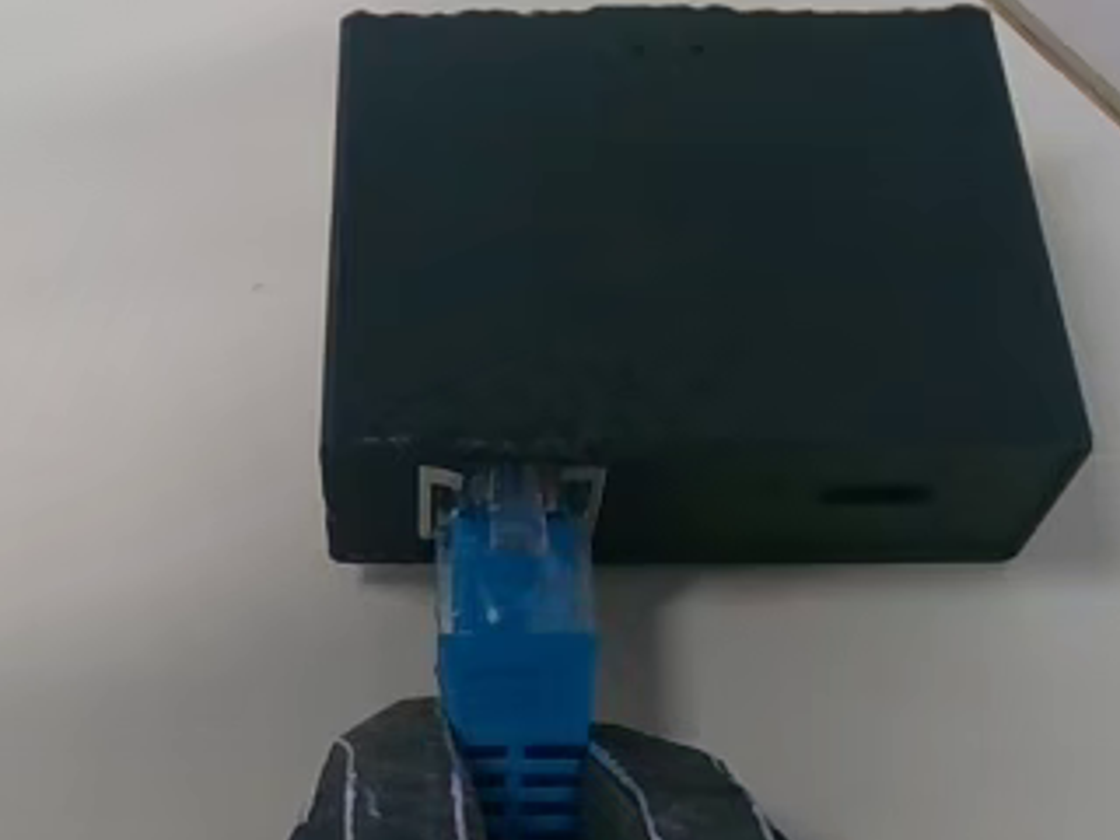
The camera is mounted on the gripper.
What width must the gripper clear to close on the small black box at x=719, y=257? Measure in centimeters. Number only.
5
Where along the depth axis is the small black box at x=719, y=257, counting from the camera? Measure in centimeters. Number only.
10
